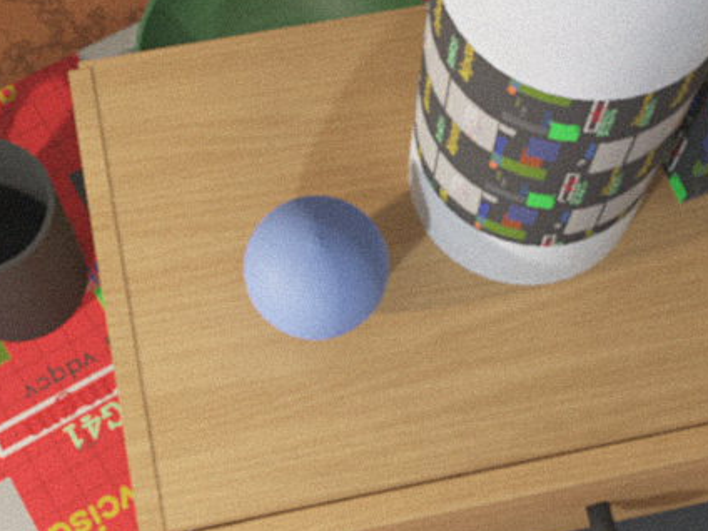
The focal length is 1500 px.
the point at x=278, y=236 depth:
0.509 m
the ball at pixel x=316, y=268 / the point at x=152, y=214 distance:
0.088 m
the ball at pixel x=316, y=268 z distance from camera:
0.503 m
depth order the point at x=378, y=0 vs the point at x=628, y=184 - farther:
the point at x=378, y=0
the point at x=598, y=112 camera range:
0.415 m
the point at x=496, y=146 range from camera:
0.453 m
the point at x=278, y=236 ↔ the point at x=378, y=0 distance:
0.383 m
